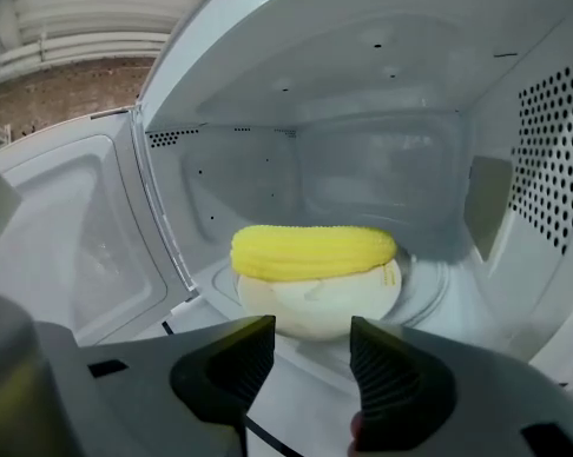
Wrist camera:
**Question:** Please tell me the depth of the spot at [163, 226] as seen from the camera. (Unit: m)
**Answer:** Around 0.182 metres.

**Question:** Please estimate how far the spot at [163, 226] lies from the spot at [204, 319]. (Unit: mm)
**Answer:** About 115 millimetres.

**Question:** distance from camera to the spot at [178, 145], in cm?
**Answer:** 17.6 centimetres.

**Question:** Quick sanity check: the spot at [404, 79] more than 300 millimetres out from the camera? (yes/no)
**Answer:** No.

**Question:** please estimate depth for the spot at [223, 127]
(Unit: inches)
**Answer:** Its depth is about 8.6 inches.

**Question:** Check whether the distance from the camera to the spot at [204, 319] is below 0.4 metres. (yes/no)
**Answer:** Yes.

